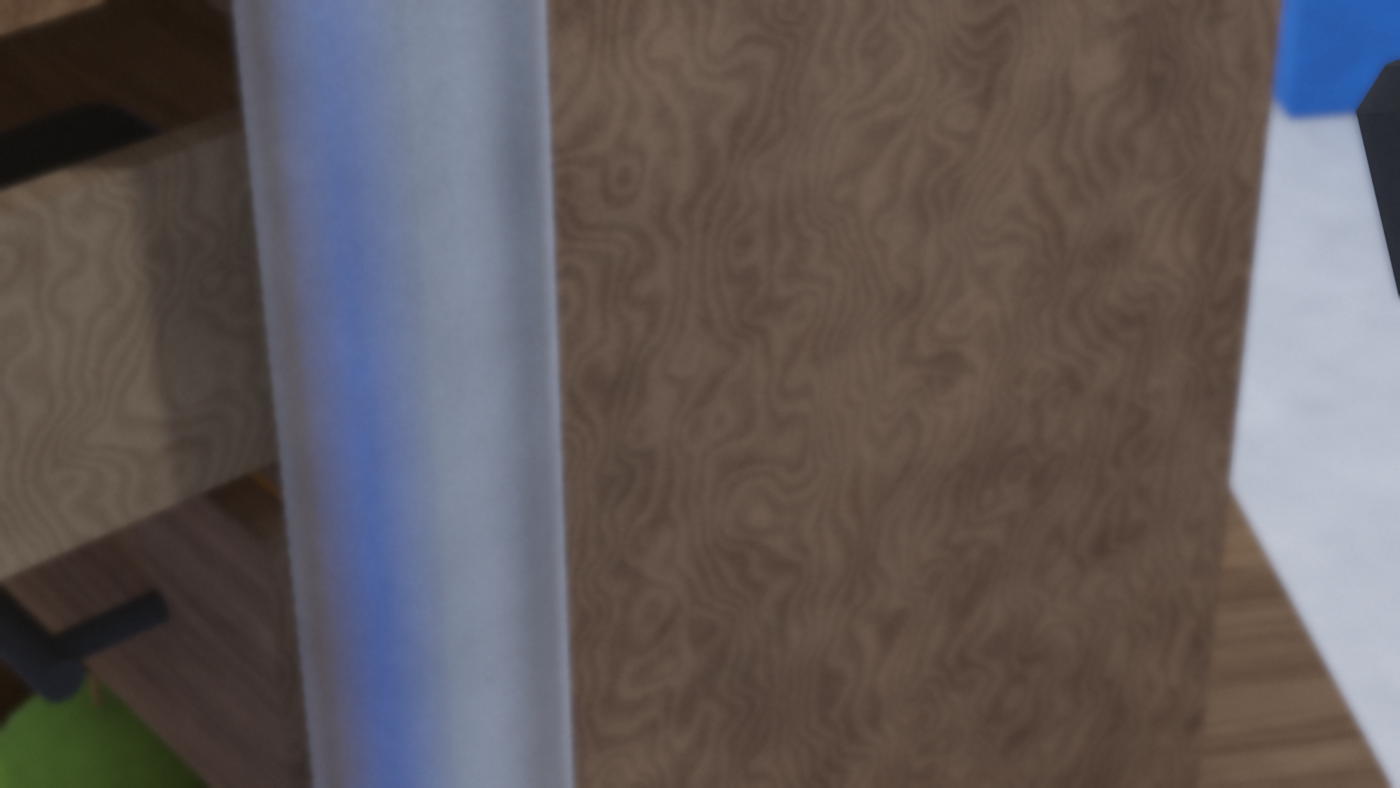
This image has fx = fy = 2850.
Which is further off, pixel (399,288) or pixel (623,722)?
pixel (623,722)
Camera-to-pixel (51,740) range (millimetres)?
741
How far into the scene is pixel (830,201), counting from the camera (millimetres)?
613
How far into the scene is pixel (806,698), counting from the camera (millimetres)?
684
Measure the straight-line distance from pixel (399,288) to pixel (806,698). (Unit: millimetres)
278
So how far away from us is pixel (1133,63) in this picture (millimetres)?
661
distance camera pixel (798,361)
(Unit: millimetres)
629
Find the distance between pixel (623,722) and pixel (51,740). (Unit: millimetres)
181
